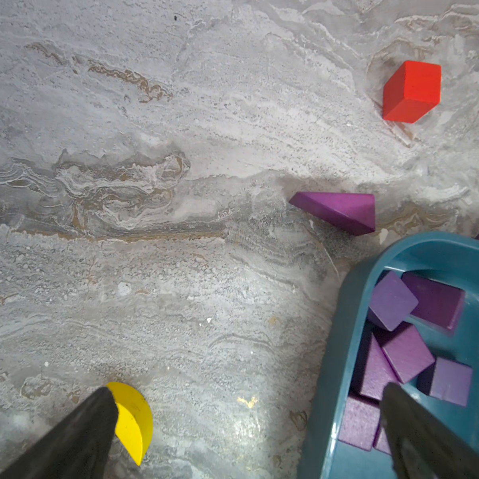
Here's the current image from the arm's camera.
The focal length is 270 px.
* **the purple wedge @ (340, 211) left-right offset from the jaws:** 66 mm to the right
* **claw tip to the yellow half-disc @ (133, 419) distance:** 127 mm
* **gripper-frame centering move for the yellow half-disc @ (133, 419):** 76 mm to the left, 90 mm down
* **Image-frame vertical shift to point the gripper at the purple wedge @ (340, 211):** up
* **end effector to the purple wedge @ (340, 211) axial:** 120 mm
